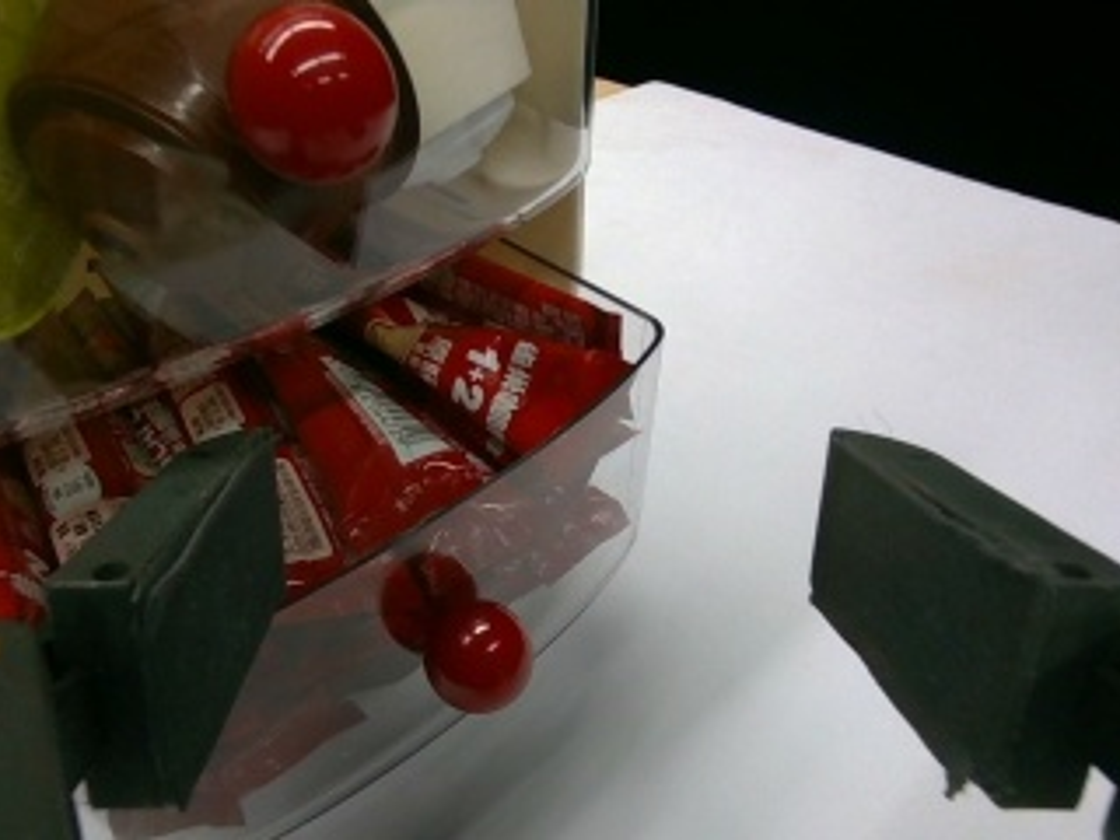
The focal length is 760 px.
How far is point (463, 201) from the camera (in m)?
0.123
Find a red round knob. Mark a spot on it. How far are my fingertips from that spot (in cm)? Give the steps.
Where the fingertips would meet: pixel (555, 470), depth ≈ 11.4 cm
Red round knob: pixel (313, 78), depth ≈ 7.6 cm
Forward = object depth - fingertip depth = 7.6 - 11.4 = -3.8 cm
Right of the fingertips ≈ -2.7 cm
Down from the fingertips ≈ -4.2 cm
Distance = sqrt(forward^2 + right^2 + down^2) = sqrt((-3.8)^2 + (-2.7)^2 + (-4.2)^2) = 6.3 cm
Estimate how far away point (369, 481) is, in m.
0.131
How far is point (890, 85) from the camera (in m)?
0.560
